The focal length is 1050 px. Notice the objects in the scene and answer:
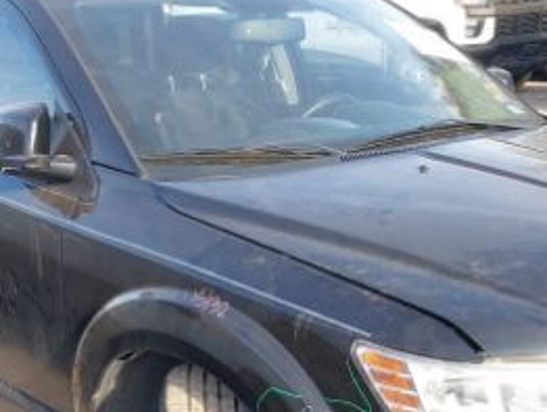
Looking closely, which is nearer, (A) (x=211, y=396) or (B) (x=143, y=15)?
(A) (x=211, y=396)

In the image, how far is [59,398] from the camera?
2989mm

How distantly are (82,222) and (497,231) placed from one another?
1.10 metres

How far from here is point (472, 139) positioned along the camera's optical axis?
321 centimetres

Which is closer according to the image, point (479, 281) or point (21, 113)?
point (479, 281)

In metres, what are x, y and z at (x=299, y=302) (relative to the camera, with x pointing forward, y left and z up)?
(2.22, -0.06, -0.20)

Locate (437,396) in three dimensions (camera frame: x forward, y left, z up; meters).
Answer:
(2.01, -0.32, -0.37)

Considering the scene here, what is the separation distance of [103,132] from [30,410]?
90 cm

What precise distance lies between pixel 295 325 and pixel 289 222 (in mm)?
334

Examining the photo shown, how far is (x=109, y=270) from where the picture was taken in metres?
2.69

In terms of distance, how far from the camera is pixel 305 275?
226 centimetres

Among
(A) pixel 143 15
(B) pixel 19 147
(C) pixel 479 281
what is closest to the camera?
(C) pixel 479 281

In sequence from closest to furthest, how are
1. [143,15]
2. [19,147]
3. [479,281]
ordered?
1. [479,281]
2. [19,147]
3. [143,15]

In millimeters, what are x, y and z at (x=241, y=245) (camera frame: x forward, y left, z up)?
(2423, 74, -93)

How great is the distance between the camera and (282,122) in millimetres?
3142

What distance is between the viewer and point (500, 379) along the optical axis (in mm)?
2004

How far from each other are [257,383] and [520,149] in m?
1.26

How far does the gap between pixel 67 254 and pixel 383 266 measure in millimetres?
996

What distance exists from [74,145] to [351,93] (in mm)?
975

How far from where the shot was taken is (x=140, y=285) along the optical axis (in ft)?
8.46

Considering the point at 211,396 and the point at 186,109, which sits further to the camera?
the point at 186,109

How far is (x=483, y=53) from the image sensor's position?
1228 cm

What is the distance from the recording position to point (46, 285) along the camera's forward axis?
294cm
